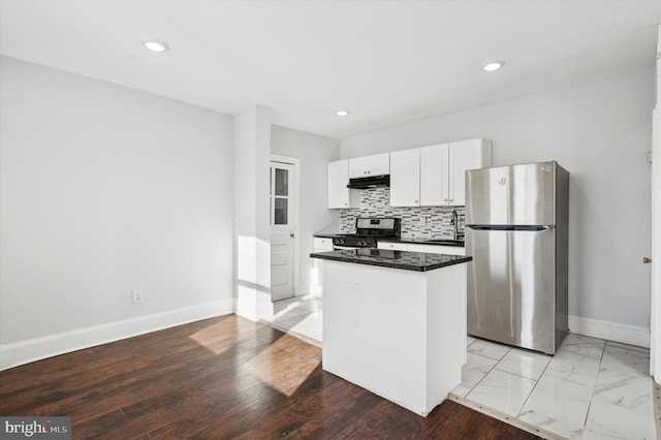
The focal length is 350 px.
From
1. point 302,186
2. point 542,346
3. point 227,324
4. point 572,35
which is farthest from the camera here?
point 302,186

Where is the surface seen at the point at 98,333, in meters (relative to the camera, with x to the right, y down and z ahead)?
(-2.16, 1.05, 3.22)

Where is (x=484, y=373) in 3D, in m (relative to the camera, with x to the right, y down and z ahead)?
(1.15, 1.14, 2.57)

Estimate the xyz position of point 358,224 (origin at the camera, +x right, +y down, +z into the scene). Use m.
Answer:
(0.43, 0.07, 5.25)

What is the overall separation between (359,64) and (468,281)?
87.8 inches

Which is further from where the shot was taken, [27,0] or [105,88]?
[105,88]

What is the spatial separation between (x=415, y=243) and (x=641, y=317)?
209cm

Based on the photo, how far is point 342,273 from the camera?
2.50 m

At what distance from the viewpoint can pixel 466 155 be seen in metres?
3.88

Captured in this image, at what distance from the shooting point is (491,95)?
3.66 metres

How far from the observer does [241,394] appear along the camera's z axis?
2.30 metres

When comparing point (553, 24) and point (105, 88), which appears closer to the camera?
point (553, 24)

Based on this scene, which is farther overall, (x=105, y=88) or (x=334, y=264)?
(x=105, y=88)

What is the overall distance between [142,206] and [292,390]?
241 centimetres

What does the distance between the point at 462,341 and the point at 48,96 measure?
388 cm

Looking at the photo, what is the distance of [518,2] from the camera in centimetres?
208

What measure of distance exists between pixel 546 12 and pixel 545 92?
1.60 metres

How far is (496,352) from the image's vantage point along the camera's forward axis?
9.80 feet

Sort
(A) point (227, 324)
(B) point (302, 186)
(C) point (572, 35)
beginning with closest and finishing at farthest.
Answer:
(C) point (572, 35)
(A) point (227, 324)
(B) point (302, 186)

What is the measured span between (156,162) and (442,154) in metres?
3.18

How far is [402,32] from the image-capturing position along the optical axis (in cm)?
243

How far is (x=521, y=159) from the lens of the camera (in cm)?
374

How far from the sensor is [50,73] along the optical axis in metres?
2.97
